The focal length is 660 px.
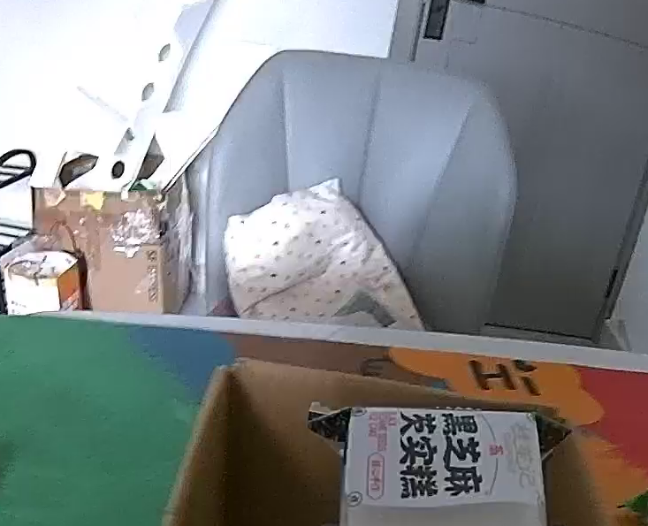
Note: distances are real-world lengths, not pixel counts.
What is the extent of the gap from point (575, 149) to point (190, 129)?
1140 mm

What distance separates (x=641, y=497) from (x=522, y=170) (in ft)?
5.595

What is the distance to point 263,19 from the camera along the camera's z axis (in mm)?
1807

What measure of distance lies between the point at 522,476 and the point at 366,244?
2.885 feet

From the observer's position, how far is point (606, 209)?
1.954m

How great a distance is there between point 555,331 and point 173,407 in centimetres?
192.9

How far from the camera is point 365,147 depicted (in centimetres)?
106.4

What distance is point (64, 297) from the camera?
166.1 centimetres

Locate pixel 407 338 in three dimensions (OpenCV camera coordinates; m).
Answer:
(0.068, 0.061, 0.533)

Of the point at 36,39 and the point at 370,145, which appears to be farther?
the point at 36,39

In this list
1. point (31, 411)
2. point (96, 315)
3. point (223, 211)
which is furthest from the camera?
point (223, 211)

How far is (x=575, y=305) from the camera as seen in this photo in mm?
2089

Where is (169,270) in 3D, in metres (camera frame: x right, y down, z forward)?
(-0.430, 0.012, 1.798)

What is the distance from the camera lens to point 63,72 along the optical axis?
6.141ft

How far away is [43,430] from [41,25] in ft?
5.947

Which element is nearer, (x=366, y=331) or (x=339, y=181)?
(x=366, y=331)

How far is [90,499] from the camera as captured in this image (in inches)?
13.18

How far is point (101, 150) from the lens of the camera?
1.780 metres

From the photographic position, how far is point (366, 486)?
139 mm

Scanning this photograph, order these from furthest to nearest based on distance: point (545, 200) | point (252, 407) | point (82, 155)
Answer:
point (545, 200) > point (82, 155) > point (252, 407)

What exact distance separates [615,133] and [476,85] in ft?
3.417

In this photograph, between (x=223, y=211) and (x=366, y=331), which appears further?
(x=223, y=211)

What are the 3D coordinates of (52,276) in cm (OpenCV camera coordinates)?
(-71.3, 0.9, 162.4)
